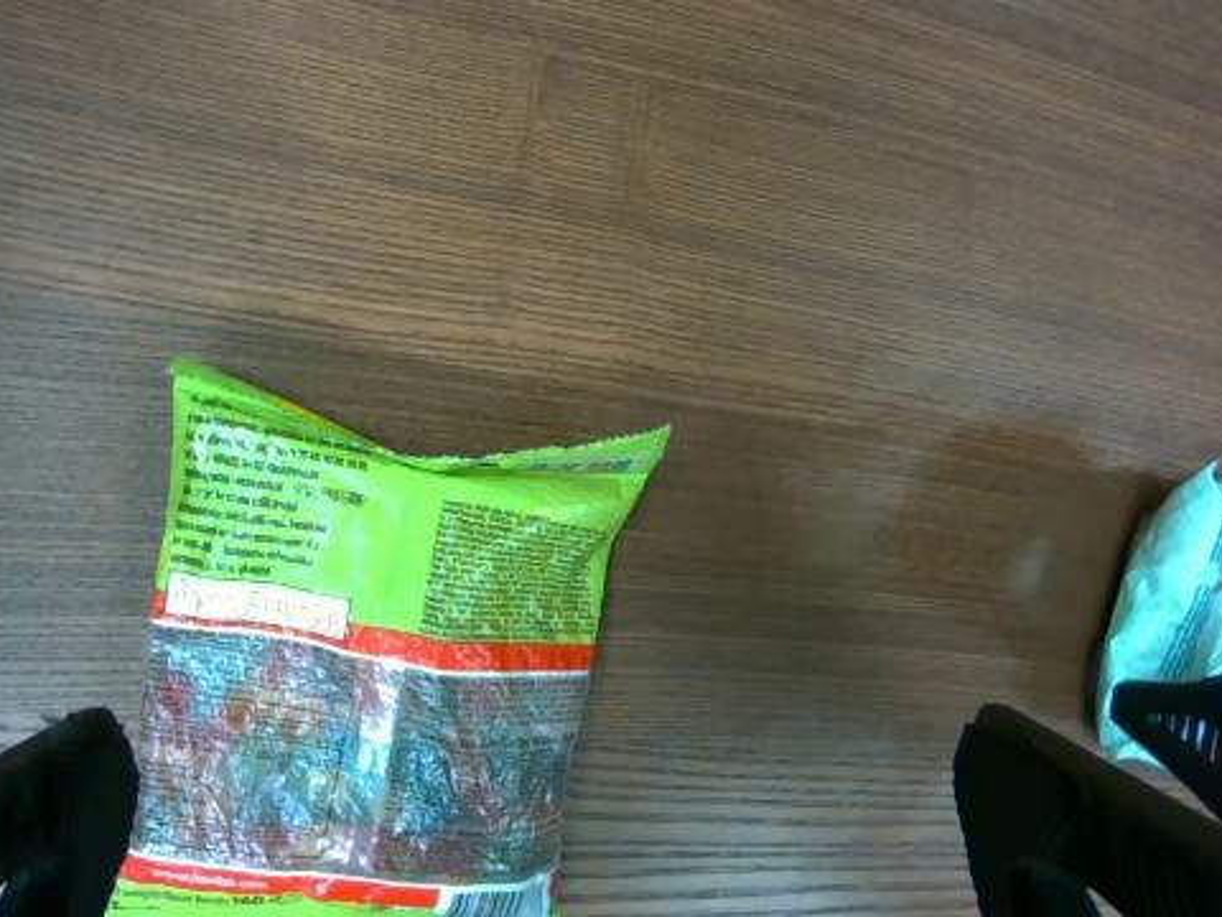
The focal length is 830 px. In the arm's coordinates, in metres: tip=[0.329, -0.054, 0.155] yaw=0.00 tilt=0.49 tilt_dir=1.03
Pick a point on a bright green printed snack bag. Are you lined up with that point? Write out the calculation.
Bright green printed snack bag: pixel (380, 576)
Spot straight below the gripper: (410, 563)
Error right in the picture ≈ -0.008 m
Error up in the picture ≈ -0.003 m
Picture right, in the arm's axes = (cos(yaw), sin(yaw)) = (cos(0.00), sin(0.00)) = (1.000, 0.000)
Picture up, in the arm's axes = (-sin(yaw), cos(yaw)) = (0.000, 1.000)
Move = error right * picture right + error up * picture up = -0.008 * (1.000, 0.000) + (-0.003) * (0.000, 1.000) = (-0.008, -0.003) m
Goal = tip + move = (0.329, -0.054) + (-0.008, -0.003) = (0.321, -0.057) m
Distance to move = sqrt((-0.008)^2 + (-0.003)^2) = 0.009 m
Lined up (within 0.02 m)? 0.009 < 0.02, so yes
